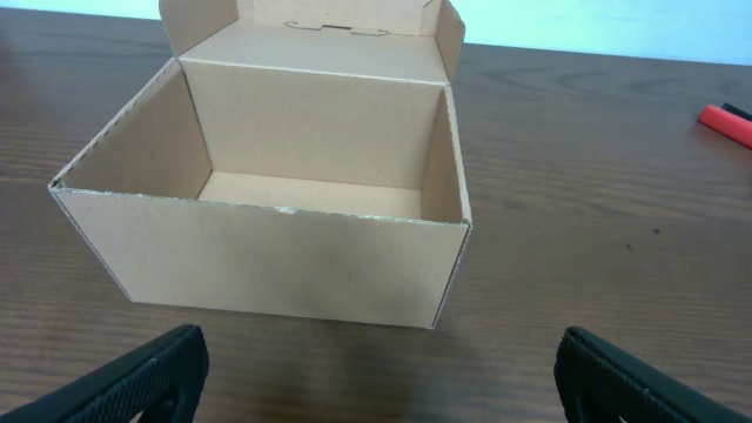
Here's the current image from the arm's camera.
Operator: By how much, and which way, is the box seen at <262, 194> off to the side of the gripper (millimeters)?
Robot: 96 mm to the left
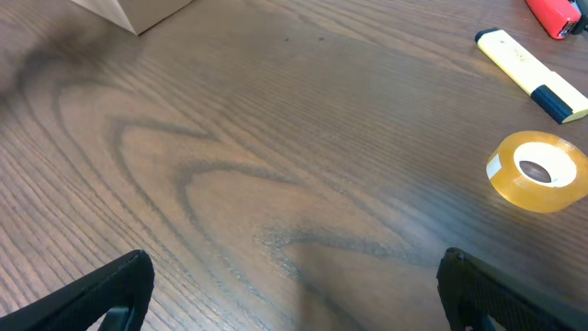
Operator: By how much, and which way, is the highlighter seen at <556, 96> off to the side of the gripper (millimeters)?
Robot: 207 mm to the right
